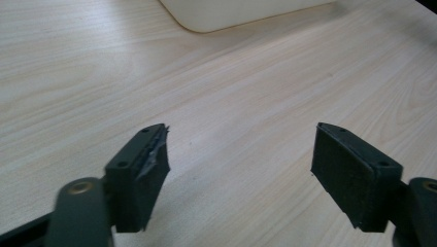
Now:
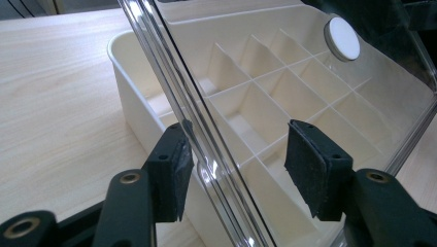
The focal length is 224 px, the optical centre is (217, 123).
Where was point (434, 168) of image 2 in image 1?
[385, 29]
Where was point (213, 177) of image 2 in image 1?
moved
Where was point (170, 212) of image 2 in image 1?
on the gripper
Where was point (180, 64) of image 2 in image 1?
out of view
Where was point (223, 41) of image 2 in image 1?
out of view
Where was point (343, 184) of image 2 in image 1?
on the gripper
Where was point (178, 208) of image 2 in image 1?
on the gripper
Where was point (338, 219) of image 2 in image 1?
on the gripper
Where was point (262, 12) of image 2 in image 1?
out of view
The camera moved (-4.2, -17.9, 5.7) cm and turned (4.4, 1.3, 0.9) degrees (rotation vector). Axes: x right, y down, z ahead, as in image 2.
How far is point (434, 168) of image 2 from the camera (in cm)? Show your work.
In image 1: (385, 29)
Lens distortion: small
Without the rotation = (385, 29) rotated by (-4.4, -1.3, -0.9) degrees = (371, 48)
Disparity in y = 48 − 168 = -120 px
Pixels from centre = 48 − 123 = -75 px
Depth = (focal length × move down − pixels from centre × move ahead) ÷ disparity = (224 × (-17.9) − (-75) × 5.7) ÷ (-120) = (-4009.6 − (-427.5)) ÷ (-120) = -3582.1 ÷ (-120) = 29.9 cm
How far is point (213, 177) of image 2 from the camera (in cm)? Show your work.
In image 1: it moved, so can't triangulate
Depth by eye ≈ 8.3 cm
